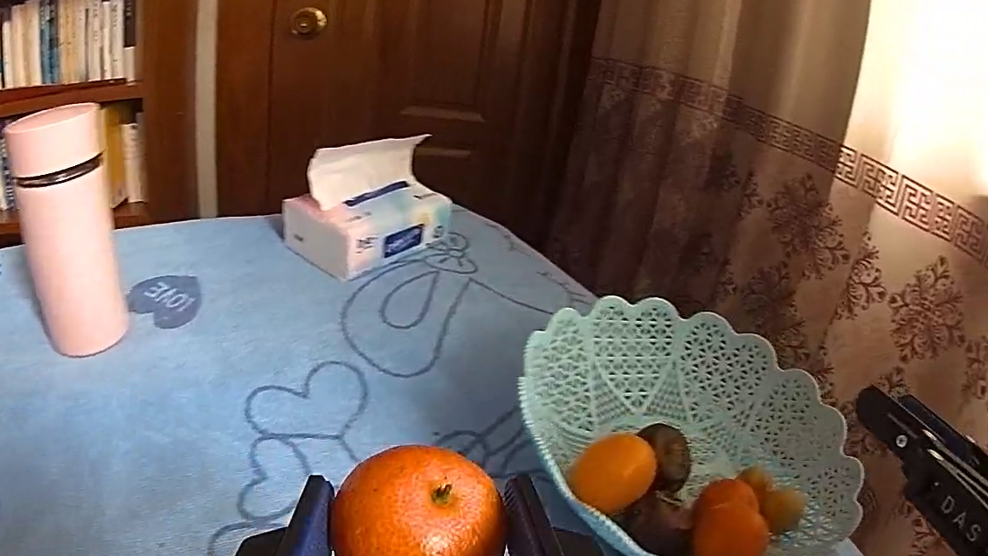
To swap the places of the pink flask and the orange near (417, 514), which way in the image must the pink flask move, left or right?
=> Right
Which would a lidar pulse from the camera bounce back from later: the orange near (417, 514) or the pink flask?
=> The pink flask
Which side edge of the frame is the pink flask closest to: left or right?
=> Left
